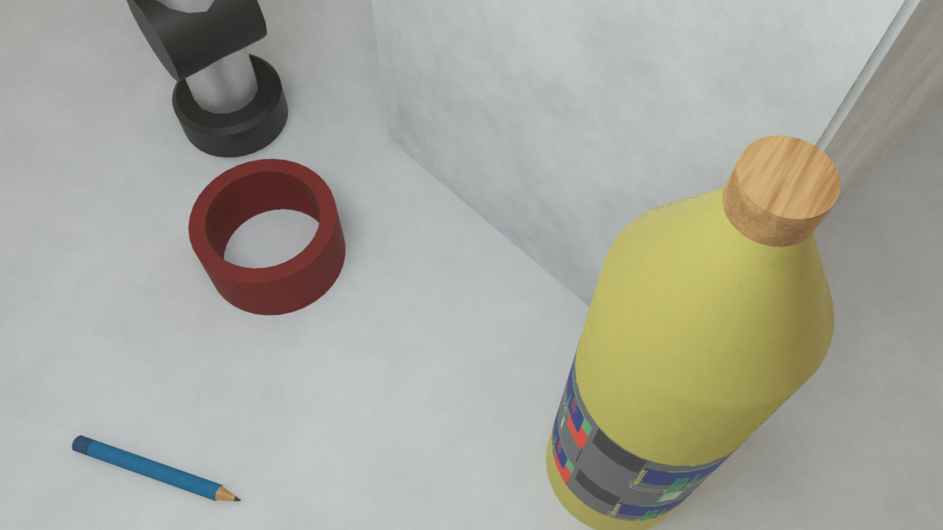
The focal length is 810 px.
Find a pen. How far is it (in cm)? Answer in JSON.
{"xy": [152, 469], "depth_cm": 49.6}
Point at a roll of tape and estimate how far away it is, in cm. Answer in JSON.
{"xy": [254, 199], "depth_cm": 58.1}
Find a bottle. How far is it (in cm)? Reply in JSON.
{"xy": [695, 337], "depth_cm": 27.5}
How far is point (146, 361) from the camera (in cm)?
54.1
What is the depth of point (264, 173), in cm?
56.0
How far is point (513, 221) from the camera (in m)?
0.56
